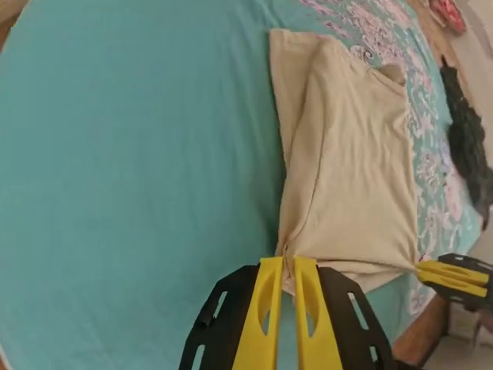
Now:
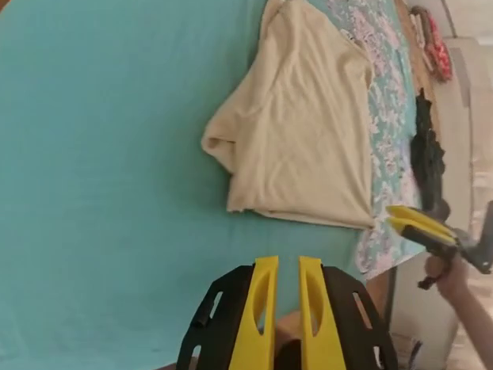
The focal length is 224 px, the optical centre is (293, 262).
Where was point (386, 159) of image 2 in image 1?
[428, 179]
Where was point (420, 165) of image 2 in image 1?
[461, 157]
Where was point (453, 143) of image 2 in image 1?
[487, 101]
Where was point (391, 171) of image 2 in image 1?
[434, 188]
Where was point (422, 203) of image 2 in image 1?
[470, 195]
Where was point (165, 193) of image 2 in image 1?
hidden
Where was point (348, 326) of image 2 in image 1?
on the gripper
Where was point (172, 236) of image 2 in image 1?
out of view
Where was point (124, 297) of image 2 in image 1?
out of view
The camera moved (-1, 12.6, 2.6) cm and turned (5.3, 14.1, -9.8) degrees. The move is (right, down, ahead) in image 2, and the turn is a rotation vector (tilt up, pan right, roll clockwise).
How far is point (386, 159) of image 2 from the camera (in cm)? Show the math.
In image 1: (428, 179)
Lens distortion: too large to triangulate
Estimated depth ≈ 40.3 cm
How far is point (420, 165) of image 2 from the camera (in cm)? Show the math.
In image 1: (461, 157)
Lens distortion: too large to triangulate
Estimated depth ≈ 57.0 cm
